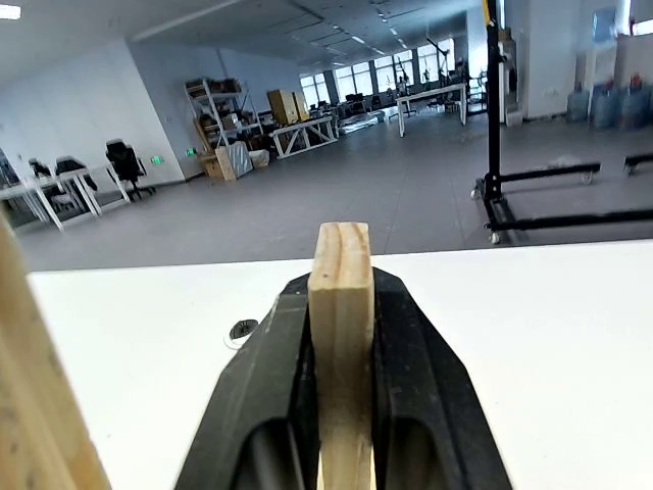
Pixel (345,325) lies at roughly 6.3 centimeters from the camera.
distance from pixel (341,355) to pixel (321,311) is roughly 1.1 centimeters
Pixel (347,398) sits 6.8 centimeters from the camera.
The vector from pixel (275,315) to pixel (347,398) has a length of 2.4 centimeters.
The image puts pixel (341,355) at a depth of 6.5 centimeters.
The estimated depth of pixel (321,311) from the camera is 6.3 centimeters.
